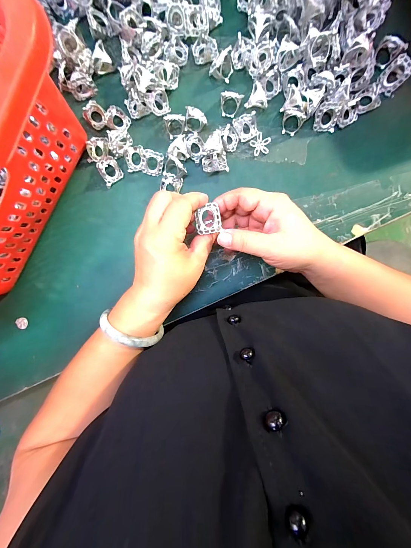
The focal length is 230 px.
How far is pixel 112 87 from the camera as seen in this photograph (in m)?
0.30

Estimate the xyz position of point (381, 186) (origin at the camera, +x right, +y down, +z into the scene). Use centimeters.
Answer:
(22.1, -11.0, 28.6)

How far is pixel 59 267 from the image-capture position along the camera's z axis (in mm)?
309

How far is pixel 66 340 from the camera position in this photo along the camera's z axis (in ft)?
1.02

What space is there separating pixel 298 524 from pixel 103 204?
33.9 centimetres

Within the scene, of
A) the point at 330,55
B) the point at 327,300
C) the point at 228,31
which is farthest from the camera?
the point at 228,31

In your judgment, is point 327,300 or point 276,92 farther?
point 276,92

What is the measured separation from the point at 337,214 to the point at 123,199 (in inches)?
10.98

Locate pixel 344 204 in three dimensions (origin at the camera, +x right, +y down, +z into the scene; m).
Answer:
(0.176, -0.088, 0.290)

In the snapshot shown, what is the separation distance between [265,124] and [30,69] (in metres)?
0.24

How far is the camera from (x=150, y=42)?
0.891ft

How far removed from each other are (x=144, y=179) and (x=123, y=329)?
194 millimetres

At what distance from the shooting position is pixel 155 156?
0.901 feet

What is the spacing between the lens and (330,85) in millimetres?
264

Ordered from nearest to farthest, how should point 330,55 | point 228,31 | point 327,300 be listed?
point 327,300
point 330,55
point 228,31

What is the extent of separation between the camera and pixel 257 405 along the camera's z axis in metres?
0.14

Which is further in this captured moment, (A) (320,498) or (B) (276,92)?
(B) (276,92)

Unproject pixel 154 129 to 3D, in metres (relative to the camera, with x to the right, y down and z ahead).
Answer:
(-0.067, -0.189, 0.298)

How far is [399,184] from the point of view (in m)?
0.28

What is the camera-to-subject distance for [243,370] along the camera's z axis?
6.47 inches

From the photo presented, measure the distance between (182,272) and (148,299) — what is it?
0.140 feet

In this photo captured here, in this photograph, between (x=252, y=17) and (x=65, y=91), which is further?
(x=65, y=91)

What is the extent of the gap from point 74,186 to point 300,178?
0.973ft
